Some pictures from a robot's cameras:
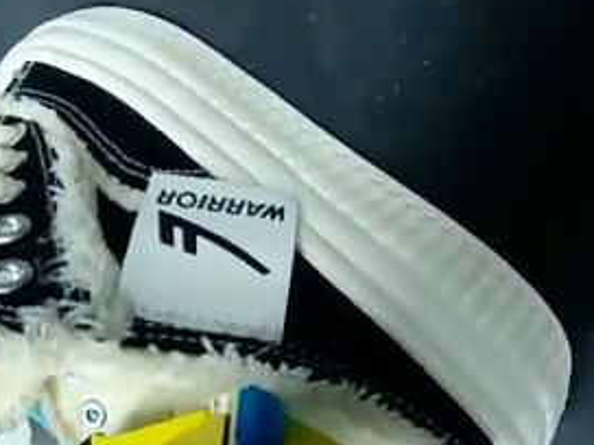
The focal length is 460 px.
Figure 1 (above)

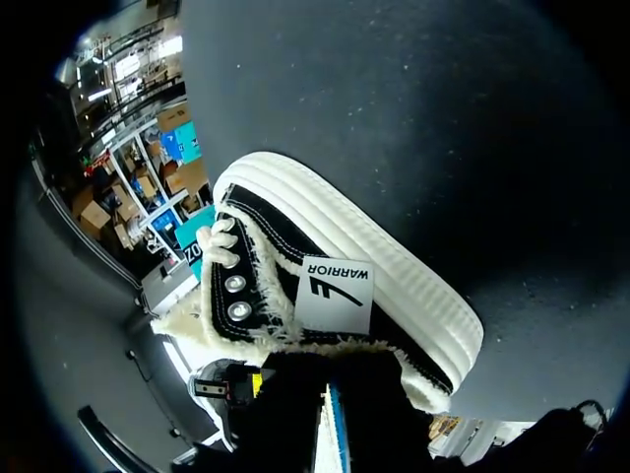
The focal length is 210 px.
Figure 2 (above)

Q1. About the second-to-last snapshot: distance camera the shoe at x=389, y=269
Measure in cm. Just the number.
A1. 9.6

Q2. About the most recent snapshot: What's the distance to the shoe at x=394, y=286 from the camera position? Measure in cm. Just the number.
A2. 9.6

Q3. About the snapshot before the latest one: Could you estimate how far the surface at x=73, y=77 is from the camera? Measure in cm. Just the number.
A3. 13.2

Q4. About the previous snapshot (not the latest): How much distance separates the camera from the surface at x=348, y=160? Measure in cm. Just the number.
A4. 11.7

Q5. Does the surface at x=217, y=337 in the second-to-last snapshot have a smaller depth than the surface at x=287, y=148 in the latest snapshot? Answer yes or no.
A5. yes

